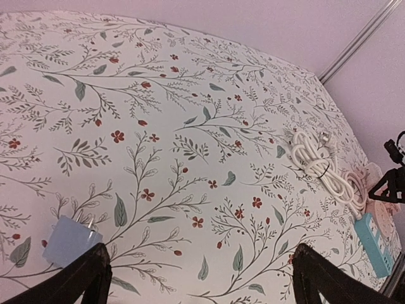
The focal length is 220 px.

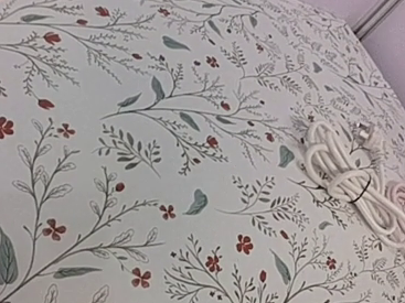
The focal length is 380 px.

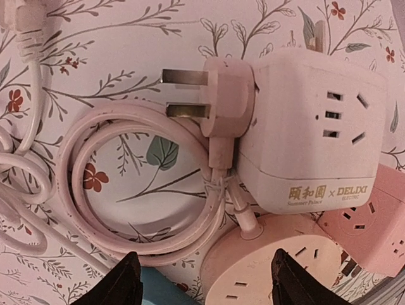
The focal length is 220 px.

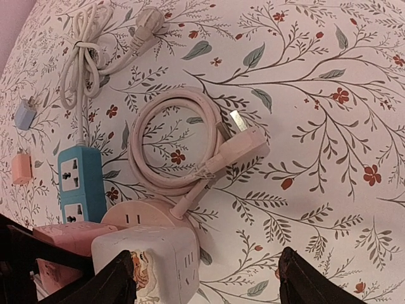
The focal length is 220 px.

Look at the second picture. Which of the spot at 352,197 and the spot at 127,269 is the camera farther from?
the spot at 352,197
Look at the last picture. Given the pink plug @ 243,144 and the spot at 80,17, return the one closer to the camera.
the pink plug @ 243,144
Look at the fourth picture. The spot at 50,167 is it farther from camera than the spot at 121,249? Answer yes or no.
yes
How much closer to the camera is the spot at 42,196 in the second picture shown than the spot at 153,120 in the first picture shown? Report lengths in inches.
2.4 inches
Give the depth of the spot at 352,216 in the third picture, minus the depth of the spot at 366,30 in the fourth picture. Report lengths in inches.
-1.9 inches
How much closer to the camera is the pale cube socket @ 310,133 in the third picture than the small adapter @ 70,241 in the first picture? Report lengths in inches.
3.2 inches
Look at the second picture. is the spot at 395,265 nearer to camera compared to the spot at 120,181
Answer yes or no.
no
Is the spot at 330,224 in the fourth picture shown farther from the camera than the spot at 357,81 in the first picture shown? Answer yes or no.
no
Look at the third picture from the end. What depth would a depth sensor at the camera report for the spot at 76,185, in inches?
~9.3 inches
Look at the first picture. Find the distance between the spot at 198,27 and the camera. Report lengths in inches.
~18.9 inches
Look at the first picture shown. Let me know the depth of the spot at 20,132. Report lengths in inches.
~7.4 inches
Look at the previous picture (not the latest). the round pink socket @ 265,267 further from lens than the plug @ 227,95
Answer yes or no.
yes
